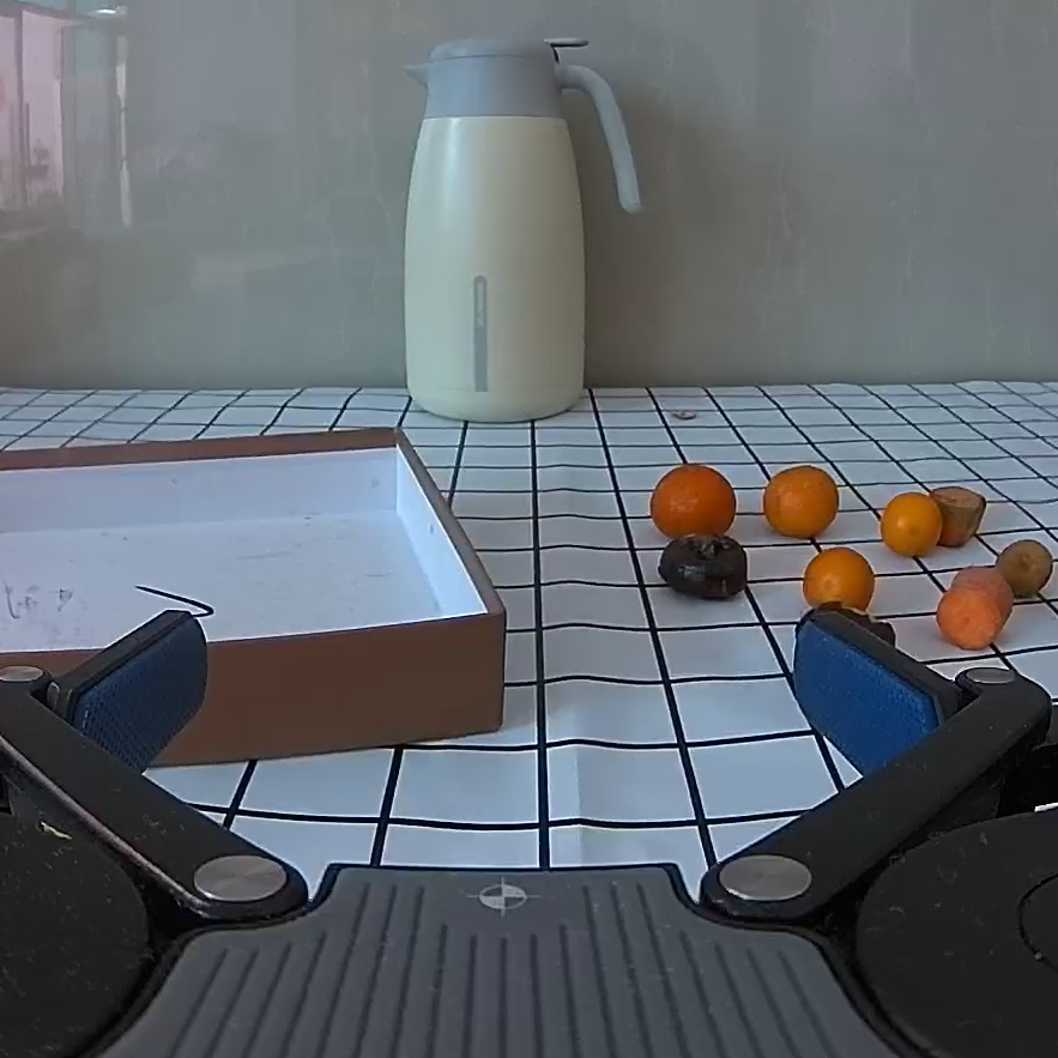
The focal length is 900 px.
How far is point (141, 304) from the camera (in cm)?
75.6
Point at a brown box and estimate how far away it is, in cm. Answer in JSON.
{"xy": [235, 515], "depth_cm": 46.3}
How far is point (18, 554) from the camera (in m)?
0.408
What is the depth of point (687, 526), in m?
0.436
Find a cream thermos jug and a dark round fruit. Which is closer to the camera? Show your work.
Cream thermos jug: pixel (494, 217), depth: about 61.5 cm
Dark round fruit: pixel (700, 563), depth: about 38.4 cm
Depths: 38.4 < 61.5
Closer to the camera: dark round fruit
